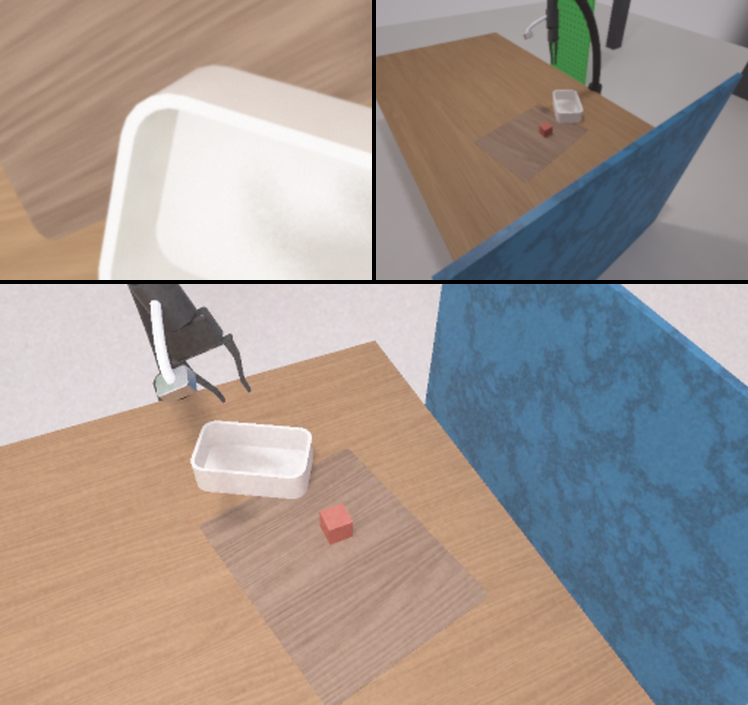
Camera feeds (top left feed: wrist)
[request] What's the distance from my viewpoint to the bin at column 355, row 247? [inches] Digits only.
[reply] 16.3
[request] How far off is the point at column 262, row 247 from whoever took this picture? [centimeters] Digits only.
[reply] 43.4
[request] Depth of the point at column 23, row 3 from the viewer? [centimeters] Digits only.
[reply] 44.7
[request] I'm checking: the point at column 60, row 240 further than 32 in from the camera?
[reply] no
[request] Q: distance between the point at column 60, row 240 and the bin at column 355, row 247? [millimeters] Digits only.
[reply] 187
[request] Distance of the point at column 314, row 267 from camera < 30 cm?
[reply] no
